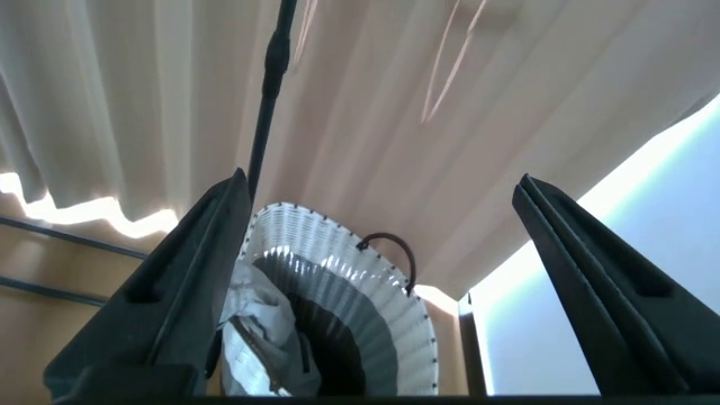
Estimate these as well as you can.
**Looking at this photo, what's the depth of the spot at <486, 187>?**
105.8 centimetres.

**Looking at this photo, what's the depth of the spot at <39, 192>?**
98.4 centimetres.

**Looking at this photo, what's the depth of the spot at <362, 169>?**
98.8 centimetres.

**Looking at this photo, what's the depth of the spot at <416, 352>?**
68.0 centimetres.

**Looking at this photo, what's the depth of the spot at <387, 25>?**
69.3 centimetres.

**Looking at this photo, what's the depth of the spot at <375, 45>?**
72.3 centimetres.

